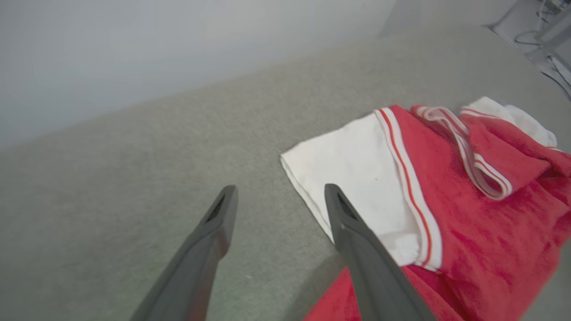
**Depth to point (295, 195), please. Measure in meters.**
0.202 m

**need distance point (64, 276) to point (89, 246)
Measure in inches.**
1.0 in

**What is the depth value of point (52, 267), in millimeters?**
155 mm

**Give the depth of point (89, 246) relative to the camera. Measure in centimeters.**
16.5 cm

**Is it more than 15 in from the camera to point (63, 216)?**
no

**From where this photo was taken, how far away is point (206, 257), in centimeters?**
6.7 cm

